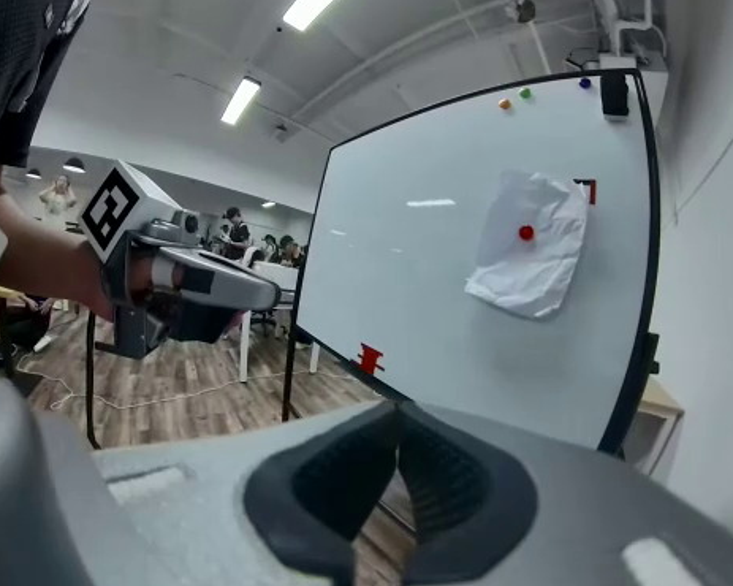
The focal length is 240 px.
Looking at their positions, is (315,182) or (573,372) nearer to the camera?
(573,372)

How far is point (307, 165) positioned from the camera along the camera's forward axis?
15.018ft

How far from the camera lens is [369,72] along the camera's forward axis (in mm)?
2337

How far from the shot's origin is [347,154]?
0.975m

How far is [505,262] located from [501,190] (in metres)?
0.163

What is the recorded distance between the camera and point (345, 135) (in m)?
3.978

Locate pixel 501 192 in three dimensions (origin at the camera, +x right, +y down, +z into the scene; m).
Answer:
(0.294, -0.224, 0.450)

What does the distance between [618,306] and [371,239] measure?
0.693m

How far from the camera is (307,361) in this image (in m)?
2.725

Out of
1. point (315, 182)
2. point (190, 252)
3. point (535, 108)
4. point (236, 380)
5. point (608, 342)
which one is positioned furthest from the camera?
point (315, 182)

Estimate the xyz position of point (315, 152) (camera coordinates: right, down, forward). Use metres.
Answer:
(-1.124, -2.916, 4.573)

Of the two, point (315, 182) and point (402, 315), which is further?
point (315, 182)

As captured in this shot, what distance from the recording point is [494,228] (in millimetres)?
465

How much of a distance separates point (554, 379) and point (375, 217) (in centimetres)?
68.4

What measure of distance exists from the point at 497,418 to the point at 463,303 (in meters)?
0.270

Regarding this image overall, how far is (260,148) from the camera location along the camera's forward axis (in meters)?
3.867

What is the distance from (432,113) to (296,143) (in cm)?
463.5

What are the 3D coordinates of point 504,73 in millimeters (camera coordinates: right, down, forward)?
(1451, -2454, 1780)

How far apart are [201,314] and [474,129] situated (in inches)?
27.87

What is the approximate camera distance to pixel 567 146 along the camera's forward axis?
0.347 meters

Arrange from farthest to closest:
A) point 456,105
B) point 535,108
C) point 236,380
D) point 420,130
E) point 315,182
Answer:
point 315,182 → point 236,380 → point 420,130 → point 456,105 → point 535,108

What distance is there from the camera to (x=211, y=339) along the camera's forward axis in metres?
0.225
